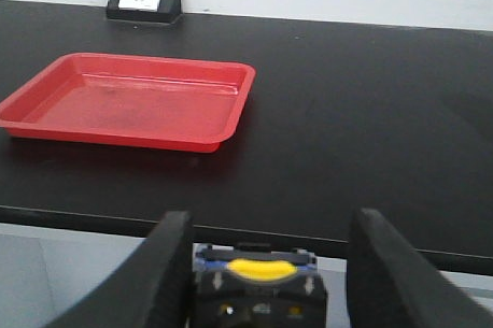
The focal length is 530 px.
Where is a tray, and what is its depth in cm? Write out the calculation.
Location: (157, 102)
Opposite edges: (13, 93), (241, 109)
Apparent size = √((241 − 13)² + (109 − 93)²) = 229 px
Physical size ≈ 33.3 cm
Distance = focal length × physical size / apparent size = 530 × 33.3 / 229 = 77.1 cm
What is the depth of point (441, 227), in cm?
58.5
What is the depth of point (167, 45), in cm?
105.6
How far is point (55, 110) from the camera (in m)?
0.797
